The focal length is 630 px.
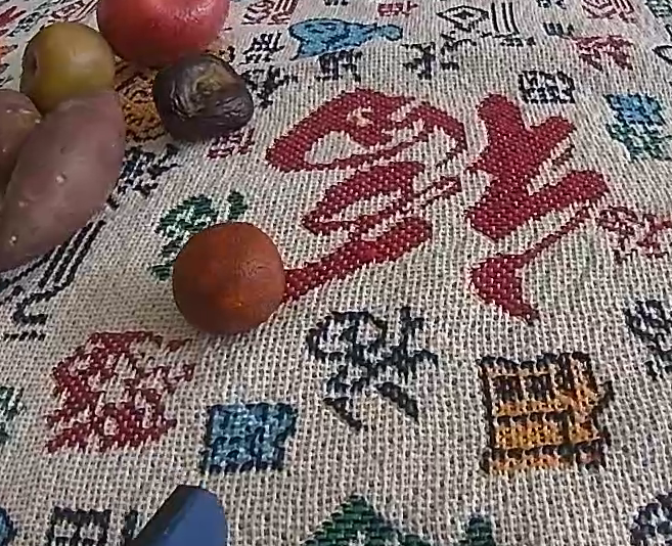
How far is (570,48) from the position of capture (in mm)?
274

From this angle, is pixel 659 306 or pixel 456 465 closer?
pixel 456 465

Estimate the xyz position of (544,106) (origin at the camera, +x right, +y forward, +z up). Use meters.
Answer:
(0.082, 0.239, 0.069)

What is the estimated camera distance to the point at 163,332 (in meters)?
0.183

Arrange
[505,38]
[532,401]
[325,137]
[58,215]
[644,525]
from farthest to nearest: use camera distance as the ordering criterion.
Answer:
1. [505,38]
2. [325,137]
3. [58,215]
4. [532,401]
5. [644,525]

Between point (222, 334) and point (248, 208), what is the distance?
56 mm

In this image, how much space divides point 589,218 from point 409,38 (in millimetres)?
151

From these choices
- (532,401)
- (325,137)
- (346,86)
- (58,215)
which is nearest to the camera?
(532,401)

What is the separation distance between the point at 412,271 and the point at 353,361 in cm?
3.5

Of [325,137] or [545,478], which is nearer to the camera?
[545,478]

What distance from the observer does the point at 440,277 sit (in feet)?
0.585

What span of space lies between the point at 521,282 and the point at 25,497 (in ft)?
0.499

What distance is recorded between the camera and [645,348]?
0.501 ft

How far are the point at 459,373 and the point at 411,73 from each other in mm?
151

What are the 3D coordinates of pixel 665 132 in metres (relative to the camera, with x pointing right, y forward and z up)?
(0.127, 0.220, 0.058)

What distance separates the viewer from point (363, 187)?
21.5 cm

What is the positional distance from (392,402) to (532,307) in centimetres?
4.8

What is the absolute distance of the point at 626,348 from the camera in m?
0.154

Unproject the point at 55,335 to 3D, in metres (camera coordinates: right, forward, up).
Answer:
(-0.091, 0.188, -0.018)

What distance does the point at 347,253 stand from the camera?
19.4 centimetres

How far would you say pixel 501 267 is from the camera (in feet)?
0.590

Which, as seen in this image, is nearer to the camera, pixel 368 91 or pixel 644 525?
pixel 644 525

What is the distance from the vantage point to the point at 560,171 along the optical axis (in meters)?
0.209
